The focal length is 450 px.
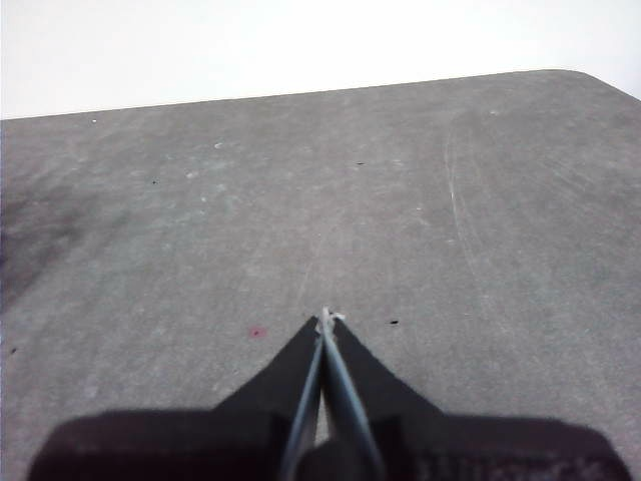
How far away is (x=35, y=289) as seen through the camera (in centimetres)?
35.0

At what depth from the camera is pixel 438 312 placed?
298 mm

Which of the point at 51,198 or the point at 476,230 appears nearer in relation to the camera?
the point at 476,230

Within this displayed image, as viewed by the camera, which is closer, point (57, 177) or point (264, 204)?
point (264, 204)

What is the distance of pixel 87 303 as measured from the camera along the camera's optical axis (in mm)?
332

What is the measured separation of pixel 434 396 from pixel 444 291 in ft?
0.287

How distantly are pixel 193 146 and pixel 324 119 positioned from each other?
7.00 inches

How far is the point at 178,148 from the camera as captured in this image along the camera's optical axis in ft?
1.869

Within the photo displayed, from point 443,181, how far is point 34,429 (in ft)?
1.228

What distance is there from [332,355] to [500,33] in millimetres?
702

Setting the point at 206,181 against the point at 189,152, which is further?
the point at 189,152

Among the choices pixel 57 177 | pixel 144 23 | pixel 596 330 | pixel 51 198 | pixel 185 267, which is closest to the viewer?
pixel 596 330

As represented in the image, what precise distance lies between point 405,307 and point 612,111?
1.426 feet

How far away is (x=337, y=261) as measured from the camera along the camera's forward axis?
353 mm

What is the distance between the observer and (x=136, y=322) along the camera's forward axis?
31.2 cm

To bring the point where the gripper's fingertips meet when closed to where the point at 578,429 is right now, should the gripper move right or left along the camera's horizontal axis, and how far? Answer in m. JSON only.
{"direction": "right", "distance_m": 0.031}

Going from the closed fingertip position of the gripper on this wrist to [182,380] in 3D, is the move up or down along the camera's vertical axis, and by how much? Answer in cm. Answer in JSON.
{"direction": "down", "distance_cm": 5.4}

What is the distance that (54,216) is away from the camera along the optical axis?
443mm

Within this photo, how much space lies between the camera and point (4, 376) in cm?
28.0

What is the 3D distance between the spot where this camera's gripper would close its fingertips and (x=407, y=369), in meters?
0.152

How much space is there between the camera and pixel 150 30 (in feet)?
2.144

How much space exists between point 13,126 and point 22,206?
0.317 m

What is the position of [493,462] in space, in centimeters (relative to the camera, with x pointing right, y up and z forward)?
(1.9, -2.6, 5.3)

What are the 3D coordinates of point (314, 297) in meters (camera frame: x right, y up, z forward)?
(-0.010, -0.041, 0.320)

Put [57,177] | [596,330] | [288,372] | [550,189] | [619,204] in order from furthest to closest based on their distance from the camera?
[57,177] > [550,189] > [619,204] > [596,330] > [288,372]

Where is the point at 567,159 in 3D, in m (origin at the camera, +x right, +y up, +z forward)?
(0.241, 0.080, 0.458)

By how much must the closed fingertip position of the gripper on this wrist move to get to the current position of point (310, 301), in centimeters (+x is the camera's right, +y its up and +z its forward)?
(-1.3, -1.4, 19.3)
